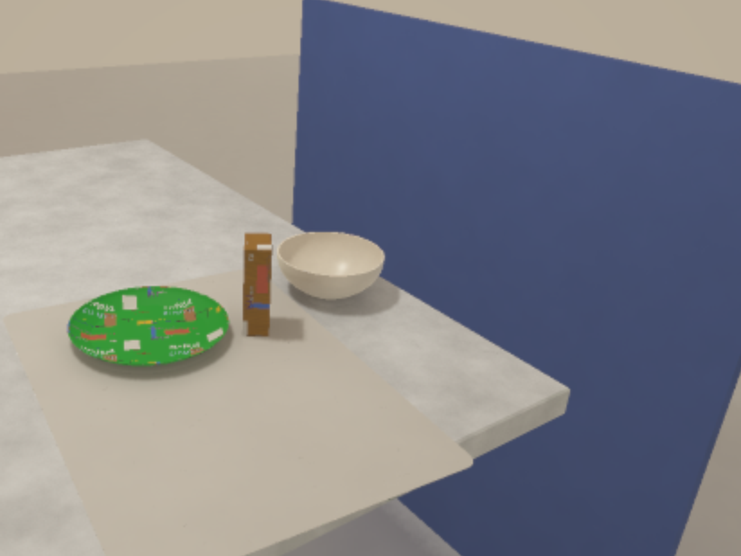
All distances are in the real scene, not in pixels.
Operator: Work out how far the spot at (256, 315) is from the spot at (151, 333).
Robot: 10 cm.
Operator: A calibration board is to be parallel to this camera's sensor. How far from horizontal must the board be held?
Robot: 64 deg.
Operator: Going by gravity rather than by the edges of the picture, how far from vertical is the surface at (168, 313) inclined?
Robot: 89 deg.
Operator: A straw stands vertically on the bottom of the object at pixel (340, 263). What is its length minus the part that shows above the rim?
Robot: 4 cm.
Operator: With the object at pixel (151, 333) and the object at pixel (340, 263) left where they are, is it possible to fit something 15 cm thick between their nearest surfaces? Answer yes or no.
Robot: No.
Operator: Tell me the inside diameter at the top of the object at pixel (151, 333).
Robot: 15 cm.
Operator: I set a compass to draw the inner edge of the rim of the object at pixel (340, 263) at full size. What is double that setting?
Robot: 11 cm.
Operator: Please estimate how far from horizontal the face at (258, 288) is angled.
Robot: 90 deg.
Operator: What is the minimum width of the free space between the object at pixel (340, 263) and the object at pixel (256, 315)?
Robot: 3 cm.
